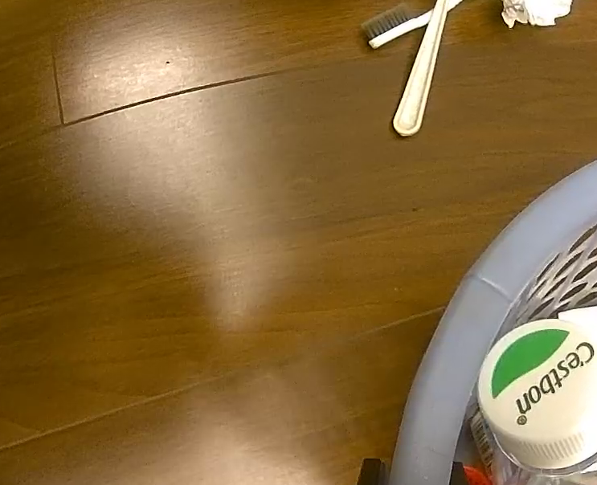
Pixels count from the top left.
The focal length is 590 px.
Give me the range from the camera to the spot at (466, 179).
Depth: 31.1cm.
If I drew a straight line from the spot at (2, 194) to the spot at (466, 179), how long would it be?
About 23.5cm apart.
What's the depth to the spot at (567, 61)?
That's 33.3cm.
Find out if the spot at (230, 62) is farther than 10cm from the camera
yes
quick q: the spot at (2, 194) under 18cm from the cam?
no
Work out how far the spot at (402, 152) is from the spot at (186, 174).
Just about 10.9cm.
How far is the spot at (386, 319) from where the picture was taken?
The spot at (386, 319) sits about 29.4cm away.
